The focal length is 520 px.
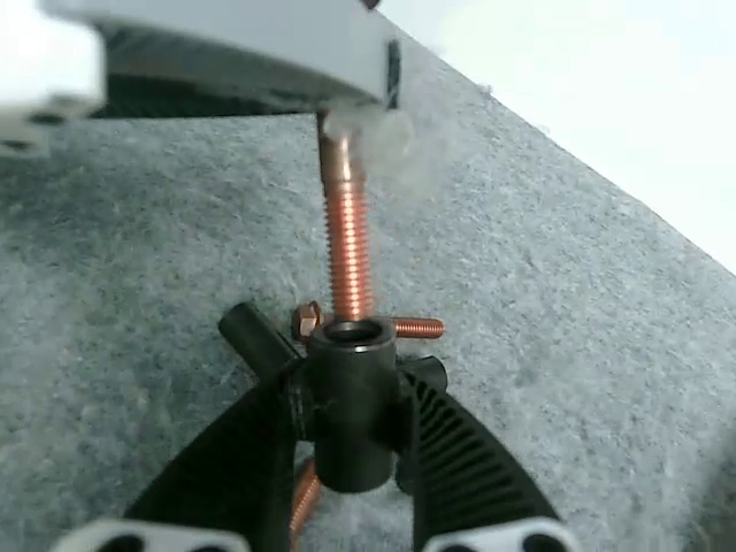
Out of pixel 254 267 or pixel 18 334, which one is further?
pixel 254 267

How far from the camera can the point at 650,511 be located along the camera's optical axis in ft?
0.762

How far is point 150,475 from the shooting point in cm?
17.4

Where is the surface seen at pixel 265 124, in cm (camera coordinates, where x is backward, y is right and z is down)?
(-31.7, -7.1, -9.3)

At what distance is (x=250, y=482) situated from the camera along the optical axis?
3.39 inches

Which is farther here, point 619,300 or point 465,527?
point 619,300

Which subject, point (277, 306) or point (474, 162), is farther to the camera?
point (474, 162)

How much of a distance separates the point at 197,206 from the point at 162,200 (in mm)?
16

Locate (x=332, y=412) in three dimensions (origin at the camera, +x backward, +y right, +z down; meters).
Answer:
(-0.110, -0.010, 0.029)

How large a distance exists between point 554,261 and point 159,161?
0.239 metres

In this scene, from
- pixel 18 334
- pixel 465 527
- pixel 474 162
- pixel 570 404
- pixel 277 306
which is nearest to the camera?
pixel 465 527

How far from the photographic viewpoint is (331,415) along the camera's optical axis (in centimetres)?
11.1

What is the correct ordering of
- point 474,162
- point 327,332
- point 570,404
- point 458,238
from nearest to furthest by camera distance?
point 327,332, point 570,404, point 458,238, point 474,162

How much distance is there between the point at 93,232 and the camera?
0.733ft

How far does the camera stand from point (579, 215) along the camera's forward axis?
0.381m

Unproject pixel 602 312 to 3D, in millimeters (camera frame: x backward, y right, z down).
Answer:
(-315, 133, 22)

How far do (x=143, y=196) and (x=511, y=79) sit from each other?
33.8 centimetres

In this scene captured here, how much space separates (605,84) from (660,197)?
10.1cm

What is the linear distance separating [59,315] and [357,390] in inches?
5.75

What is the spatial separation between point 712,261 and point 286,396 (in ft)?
1.347

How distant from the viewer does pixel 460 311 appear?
0.272m

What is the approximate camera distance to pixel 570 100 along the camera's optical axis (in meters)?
0.435

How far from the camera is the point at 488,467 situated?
9.0cm
